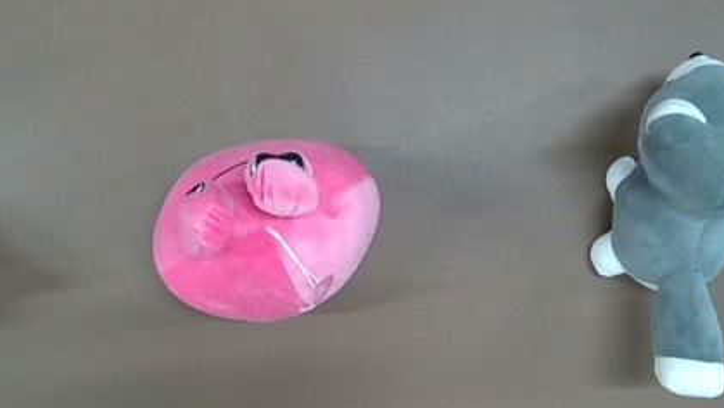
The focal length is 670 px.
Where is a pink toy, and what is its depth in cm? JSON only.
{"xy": [266, 225], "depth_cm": 48.3}
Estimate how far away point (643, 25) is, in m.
0.629
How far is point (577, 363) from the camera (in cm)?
63.7
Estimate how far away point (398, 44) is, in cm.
63.3
